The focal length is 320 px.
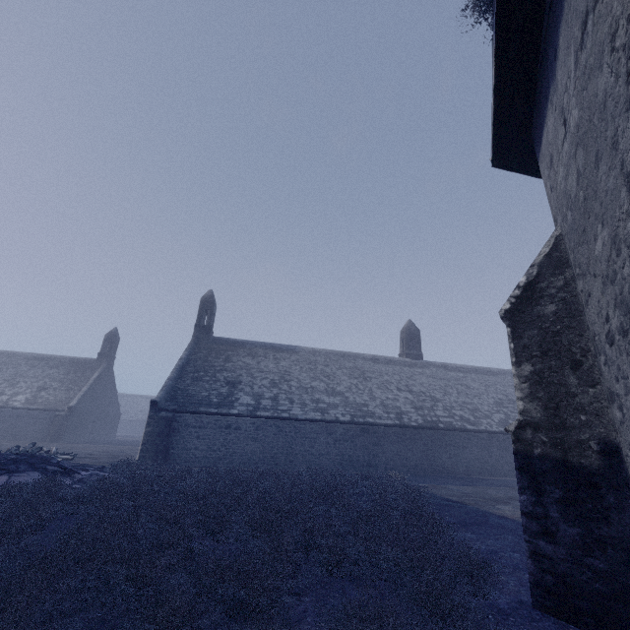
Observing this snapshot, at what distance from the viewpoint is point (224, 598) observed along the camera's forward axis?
3266mm

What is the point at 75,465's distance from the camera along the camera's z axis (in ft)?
41.1

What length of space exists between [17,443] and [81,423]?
22.4 ft

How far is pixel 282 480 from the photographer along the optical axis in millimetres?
11031

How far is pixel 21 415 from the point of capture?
29.3 meters

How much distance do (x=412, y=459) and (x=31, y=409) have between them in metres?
34.1

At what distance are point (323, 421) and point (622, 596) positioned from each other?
1654 cm

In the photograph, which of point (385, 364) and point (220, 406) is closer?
point (220, 406)

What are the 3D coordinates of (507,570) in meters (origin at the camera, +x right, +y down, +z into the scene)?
(3.24, 4.30, 5.30)

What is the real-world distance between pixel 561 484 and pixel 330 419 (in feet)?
52.6

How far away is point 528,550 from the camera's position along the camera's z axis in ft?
14.1

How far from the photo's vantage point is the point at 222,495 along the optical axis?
8.08 metres

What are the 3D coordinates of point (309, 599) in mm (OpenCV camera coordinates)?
(-68, 3605, 3984)

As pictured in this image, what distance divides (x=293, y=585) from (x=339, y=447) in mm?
16086

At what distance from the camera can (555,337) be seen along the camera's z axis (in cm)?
457

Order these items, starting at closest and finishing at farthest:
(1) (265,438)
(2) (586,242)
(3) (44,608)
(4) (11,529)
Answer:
1. (3) (44,608)
2. (2) (586,242)
3. (4) (11,529)
4. (1) (265,438)

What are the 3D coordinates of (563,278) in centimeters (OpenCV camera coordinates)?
(367, -55, 465)

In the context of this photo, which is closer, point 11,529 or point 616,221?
point 616,221

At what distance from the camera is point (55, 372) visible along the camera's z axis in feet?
113

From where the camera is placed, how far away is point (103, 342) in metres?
38.2

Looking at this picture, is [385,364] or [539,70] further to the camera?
[385,364]

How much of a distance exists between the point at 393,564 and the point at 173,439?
629 inches

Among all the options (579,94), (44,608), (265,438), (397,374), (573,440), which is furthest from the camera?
(397,374)
